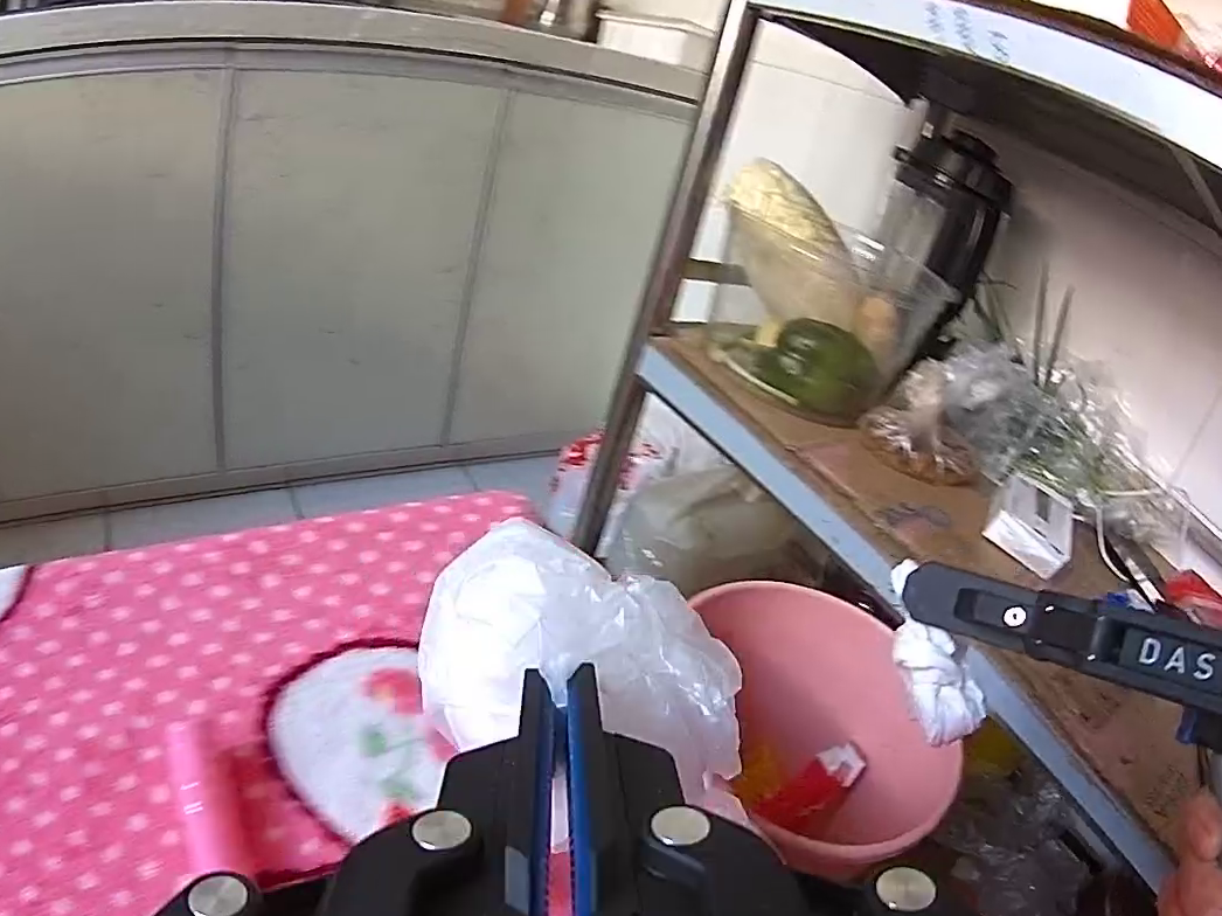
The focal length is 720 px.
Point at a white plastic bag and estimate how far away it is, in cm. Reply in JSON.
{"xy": [516, 603], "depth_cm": 13.1}
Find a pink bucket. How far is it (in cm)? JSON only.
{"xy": [821, 682], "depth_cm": 53.5}
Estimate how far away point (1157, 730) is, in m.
0.361
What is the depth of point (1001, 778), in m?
0.610
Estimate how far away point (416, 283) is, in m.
1.049
